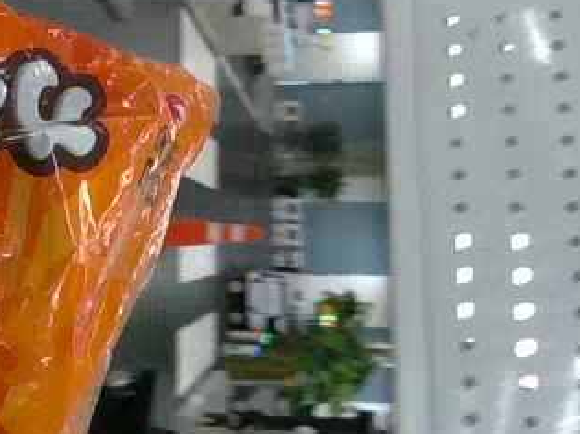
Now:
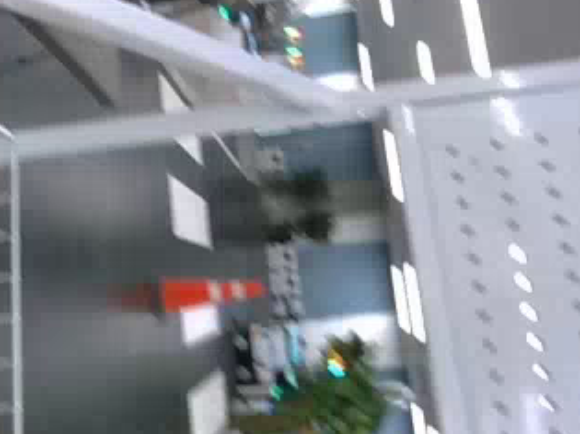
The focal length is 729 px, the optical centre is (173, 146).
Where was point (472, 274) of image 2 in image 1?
[455, 163]
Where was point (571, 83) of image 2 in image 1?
out of view
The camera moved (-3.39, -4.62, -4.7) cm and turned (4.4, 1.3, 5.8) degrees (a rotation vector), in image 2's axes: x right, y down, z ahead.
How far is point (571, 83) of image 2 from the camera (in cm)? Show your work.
Same point in image 1: out of view, so can't triangulate
Estimated depth: about 37.6 cm
